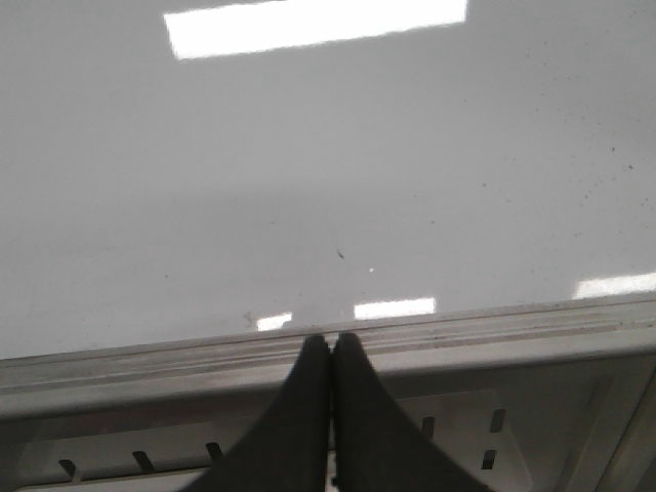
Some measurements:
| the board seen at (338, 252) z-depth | 0.192m. |
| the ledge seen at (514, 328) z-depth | 0.175m. |
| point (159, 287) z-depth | 0.190m. |
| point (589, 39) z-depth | 0.200m. |
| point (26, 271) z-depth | 0.189m. |
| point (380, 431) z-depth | 0.075m. |
